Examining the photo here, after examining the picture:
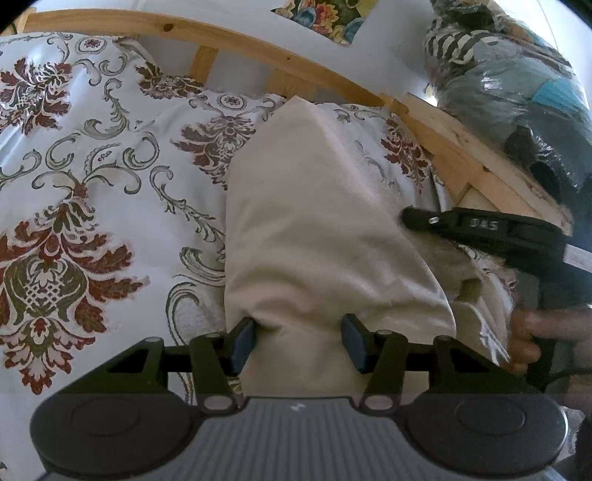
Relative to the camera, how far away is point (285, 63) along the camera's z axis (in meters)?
0.524

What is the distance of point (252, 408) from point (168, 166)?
0.324 m

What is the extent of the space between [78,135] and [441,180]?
2.344 ft

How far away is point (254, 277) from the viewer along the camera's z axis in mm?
150

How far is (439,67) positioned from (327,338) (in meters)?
0.733

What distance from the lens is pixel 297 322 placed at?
0.441ft

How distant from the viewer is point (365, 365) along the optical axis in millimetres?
100

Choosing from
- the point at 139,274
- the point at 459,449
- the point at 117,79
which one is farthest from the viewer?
the point at 117,79

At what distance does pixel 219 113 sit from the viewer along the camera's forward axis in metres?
0.430

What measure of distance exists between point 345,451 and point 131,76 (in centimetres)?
58.8

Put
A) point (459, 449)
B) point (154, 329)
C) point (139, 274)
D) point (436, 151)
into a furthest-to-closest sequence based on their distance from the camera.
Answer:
point (436, 151)
point (139, 274)
point (154, 329)
point (459, 449)

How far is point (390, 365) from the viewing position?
78mm

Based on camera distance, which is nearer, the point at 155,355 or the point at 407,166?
the point at 155,355

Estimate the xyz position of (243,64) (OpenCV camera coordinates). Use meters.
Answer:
(-0.126, -0.434, 0.500)

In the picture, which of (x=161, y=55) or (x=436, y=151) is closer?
(x=161, y=55)

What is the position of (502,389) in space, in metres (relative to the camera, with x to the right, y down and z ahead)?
(0.055, 0.036, 0.053)

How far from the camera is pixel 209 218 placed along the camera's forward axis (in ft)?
0.914

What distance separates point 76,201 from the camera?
189 mm

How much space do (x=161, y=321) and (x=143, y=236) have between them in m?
0.090

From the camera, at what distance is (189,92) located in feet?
1.437

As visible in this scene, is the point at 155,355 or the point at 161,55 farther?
the point at 161,55

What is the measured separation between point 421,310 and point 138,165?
321 millimetres

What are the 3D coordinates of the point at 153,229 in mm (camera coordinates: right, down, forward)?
(-134, -24, 227)
